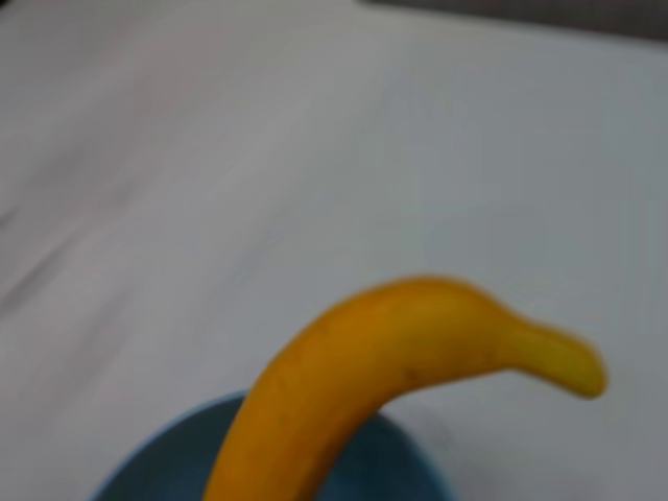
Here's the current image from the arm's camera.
So how far away from us is the point at [413, 184] in this picture? No need to be exact. Tell me briefly.
Around 415 millimetres.

Depth reading at the point at [74, 407]? No need to be exact. Tell me briefly.
I'd say 346 millimetres.

How far is the point at [77, 436] from the point at [611, 80]? No need to be exact. Tell me briefly.
Roughly 407 millimetres.

